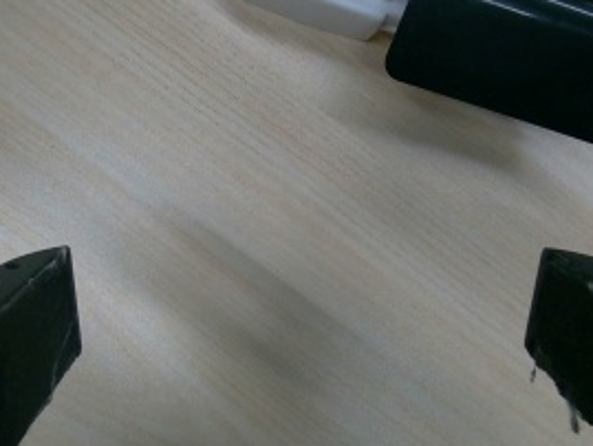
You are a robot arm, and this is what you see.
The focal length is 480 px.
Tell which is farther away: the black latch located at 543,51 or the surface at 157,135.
surface at 157,135

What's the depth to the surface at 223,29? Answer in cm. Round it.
14

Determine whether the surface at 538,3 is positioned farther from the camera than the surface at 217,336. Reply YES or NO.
NO

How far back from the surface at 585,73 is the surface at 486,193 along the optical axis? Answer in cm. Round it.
3

